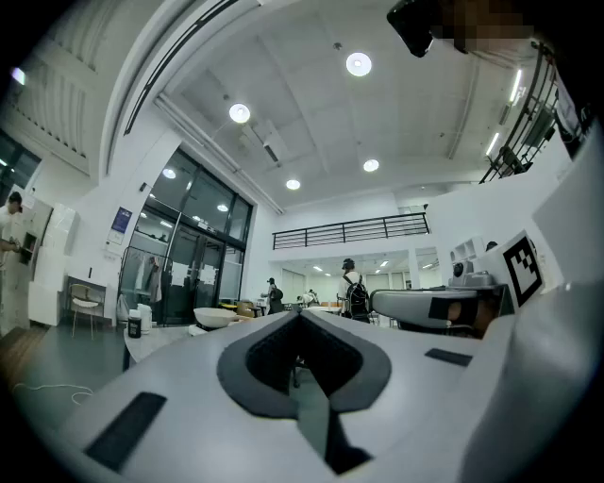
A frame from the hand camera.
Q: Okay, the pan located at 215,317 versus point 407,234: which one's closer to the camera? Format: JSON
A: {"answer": "pan located at 215,317"}
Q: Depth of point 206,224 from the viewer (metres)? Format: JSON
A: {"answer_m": 3.55}
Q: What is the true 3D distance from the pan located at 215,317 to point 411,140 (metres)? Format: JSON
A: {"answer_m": 6.32}
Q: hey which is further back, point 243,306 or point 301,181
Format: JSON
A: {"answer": "point 301,181"}
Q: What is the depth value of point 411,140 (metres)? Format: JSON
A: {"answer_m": 3.41}
